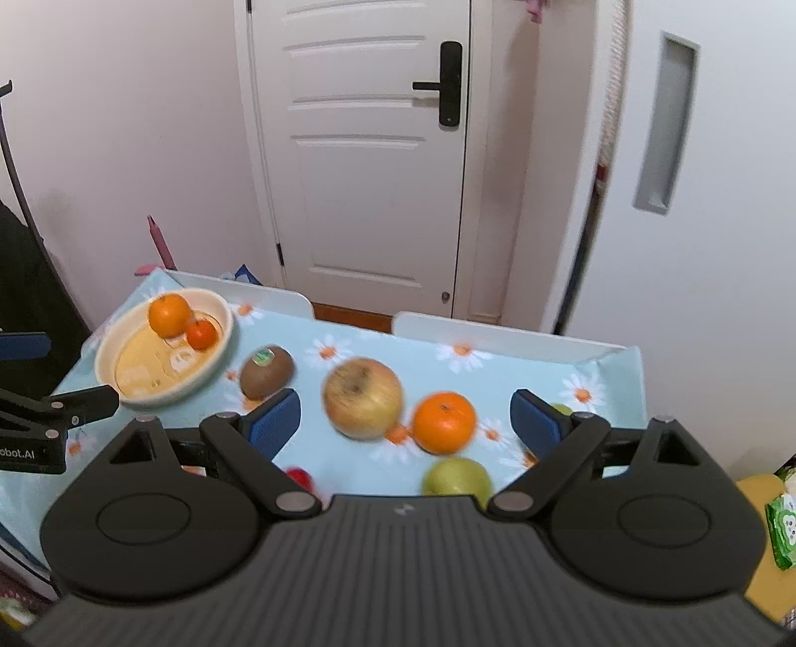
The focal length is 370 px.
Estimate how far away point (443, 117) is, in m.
1.038
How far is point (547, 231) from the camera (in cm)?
51.6
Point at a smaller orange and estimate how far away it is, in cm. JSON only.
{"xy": [200, 333], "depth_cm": 39.5}
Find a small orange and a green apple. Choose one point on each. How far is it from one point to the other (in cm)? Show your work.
Small orange: at (443, 423), depth ≈ 29.9 cm
Green apple: at (457, 475), depth ≈ 25.1 cm
Gap in the image plane ≈ 2.7 cm
Depth gap = 29.9 - 25.1 = 4.8 cm
Total distance = √(gap in the image plane² + depth gap²) = √(2.7² + 4.8²) = 5.5 cm
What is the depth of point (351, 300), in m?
1.621
